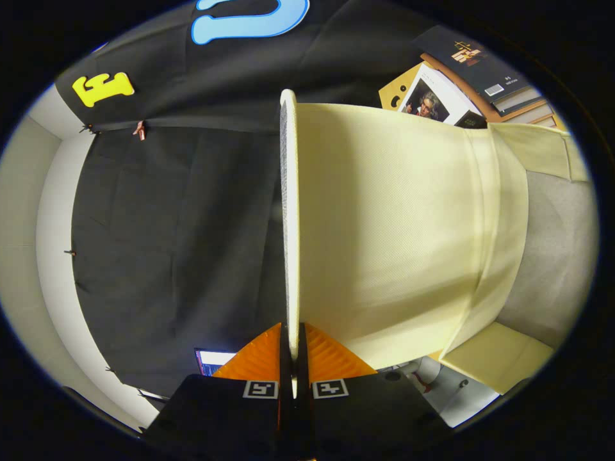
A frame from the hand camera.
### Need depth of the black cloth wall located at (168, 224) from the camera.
76.2cm.

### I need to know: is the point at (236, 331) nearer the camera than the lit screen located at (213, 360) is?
Nope.

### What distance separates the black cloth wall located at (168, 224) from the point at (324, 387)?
93.1cm.

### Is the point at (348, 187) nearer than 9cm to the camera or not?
Nope.

